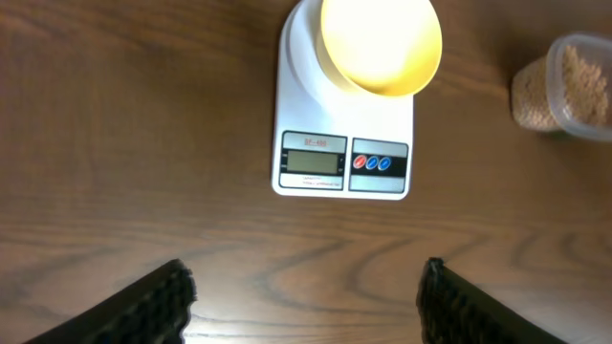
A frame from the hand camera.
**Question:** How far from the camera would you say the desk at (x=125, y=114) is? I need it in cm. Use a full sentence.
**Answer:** Seen from the camera, the desk at (x=125, y=114) lies at a depth of 27.7 cm.

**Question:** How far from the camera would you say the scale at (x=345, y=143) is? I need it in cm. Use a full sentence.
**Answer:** Seen from the camera, the scale at (x=345, y=143) lies at a depth of 31.7 cm.

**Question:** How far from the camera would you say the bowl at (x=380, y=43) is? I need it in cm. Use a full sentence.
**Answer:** Seen from the camera, the bowl at (x=380, y=43) lies at a depth of 31.4 cm.

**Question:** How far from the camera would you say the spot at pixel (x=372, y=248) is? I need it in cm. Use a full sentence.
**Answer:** Seen from the camera, the spot at pixel (x=372, y=248) lies at a depth of 34.1 cm.

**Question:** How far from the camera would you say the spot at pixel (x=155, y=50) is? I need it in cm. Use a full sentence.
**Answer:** Seen from the camera, the spot at pixel (x=155, y=50) lies at a depth of 28.8 cm.

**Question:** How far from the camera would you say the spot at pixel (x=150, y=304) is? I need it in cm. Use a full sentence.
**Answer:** Seen from the camera, the spot at pixel (x=150, y=304) lies at a depth of 7.4 cm.

